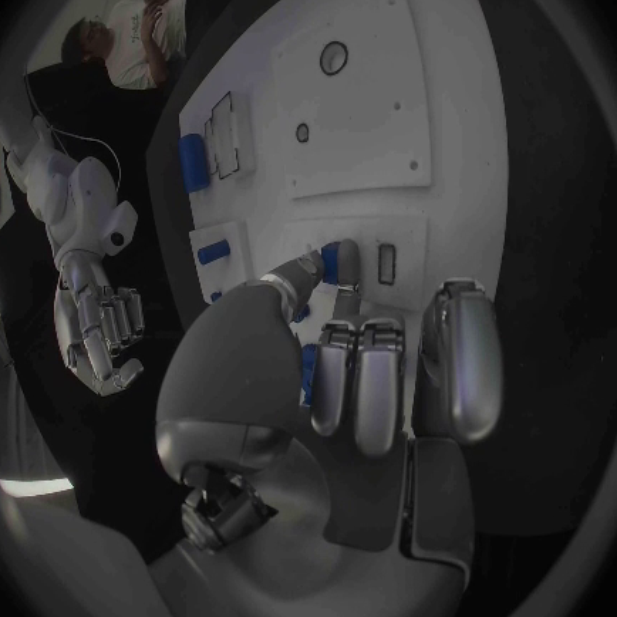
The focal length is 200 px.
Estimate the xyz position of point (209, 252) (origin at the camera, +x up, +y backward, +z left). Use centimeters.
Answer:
(5.0, -19.7, 11.2)

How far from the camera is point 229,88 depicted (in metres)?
0.147

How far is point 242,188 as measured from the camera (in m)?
0.189

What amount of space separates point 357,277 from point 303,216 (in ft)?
0.220

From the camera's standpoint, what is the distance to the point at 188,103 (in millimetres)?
194

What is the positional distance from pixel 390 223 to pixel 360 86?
76mm

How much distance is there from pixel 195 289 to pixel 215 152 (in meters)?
0.277

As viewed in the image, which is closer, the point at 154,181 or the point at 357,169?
the point at 357,169

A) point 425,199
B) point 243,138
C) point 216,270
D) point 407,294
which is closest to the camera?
point 425,199

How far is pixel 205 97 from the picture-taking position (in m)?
0.172

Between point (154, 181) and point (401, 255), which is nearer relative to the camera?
point (401, 255)

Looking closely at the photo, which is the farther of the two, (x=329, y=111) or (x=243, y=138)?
(x=243, y=138)

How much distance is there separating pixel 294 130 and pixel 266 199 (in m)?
0.065

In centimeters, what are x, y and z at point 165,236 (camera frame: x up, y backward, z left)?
(15.3, -42.3, 39.0)

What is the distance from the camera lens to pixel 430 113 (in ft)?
0.256

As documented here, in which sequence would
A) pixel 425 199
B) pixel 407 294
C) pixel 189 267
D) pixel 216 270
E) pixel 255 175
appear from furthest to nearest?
1. pixel 189 267
2. pixel 216 270
3. pixel 255 175
4. pixel 407 294
5. pixel 425 199

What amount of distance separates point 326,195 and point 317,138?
3.6 cm

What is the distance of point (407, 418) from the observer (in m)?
0.160

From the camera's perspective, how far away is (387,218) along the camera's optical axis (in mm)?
113

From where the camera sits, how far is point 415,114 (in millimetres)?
79

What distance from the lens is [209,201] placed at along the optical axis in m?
0.233

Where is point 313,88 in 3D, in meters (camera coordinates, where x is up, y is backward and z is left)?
(0.126, -0.103, -0.004)

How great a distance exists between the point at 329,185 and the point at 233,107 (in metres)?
0.118
